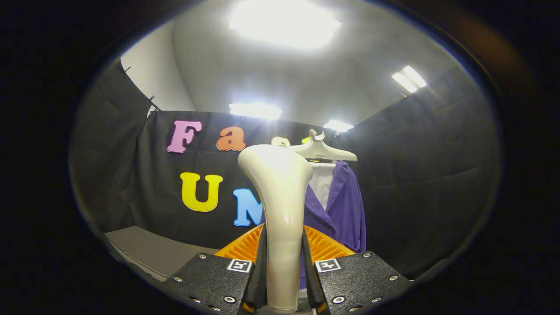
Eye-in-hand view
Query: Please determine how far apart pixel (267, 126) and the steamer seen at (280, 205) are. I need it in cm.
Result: 110.0 cm
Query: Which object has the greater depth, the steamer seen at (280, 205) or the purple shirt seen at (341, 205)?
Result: the purple shirt
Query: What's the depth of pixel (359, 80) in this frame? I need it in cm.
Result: 161.9 cm
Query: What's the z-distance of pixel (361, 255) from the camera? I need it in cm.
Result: 6.0 cm
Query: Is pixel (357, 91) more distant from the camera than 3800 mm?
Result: no
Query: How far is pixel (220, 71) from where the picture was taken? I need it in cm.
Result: 140.6 cm
